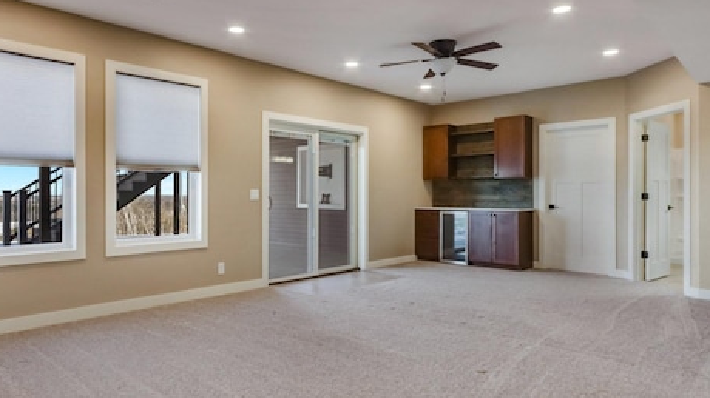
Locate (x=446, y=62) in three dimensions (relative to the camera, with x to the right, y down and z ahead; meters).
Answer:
(0.95, -1.42, 5.15)

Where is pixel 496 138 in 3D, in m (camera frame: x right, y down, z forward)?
(2.16, -0.94, 7.64)

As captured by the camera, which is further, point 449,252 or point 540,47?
point 449,252

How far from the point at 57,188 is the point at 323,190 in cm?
355

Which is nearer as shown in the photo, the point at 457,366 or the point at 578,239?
the point at 457,366

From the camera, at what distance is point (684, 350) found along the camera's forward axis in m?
3.58

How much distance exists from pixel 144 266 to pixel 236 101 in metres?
2.12

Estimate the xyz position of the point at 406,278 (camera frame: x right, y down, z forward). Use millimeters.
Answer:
(673, 1058, 6439)

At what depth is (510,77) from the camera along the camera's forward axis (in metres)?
6.76

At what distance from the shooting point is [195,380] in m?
2.83

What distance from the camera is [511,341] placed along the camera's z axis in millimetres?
3715

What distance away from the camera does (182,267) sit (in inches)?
195

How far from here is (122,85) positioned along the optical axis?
178 inches

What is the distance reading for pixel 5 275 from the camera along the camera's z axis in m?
3.72

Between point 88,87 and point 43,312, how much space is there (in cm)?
202

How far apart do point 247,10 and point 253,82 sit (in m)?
1.56

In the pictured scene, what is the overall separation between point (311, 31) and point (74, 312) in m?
3.42

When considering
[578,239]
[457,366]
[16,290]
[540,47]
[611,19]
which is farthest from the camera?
[578,239]

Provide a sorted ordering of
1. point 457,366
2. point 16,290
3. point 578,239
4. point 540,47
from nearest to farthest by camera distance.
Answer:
point 457,366 → point 16,290 → point 540,47 → point 578,239

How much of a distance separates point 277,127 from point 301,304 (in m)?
2.39

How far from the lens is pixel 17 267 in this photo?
12.4ft

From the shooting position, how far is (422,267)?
7397 millimetres
